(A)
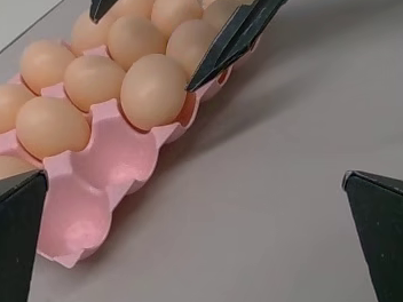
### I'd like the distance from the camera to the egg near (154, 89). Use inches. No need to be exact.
10

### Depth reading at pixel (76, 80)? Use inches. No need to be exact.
11

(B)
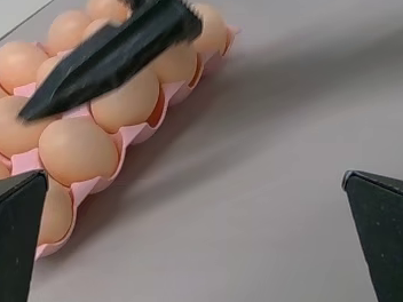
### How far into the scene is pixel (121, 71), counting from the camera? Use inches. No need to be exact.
7

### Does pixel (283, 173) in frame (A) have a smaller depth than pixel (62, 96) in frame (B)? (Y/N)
N.

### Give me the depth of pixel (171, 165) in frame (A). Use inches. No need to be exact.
11

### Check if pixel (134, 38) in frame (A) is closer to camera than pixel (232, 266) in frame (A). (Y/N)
N.

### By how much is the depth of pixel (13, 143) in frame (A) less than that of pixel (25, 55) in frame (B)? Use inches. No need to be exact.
2

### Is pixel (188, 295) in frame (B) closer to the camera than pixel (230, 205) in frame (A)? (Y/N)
Y.

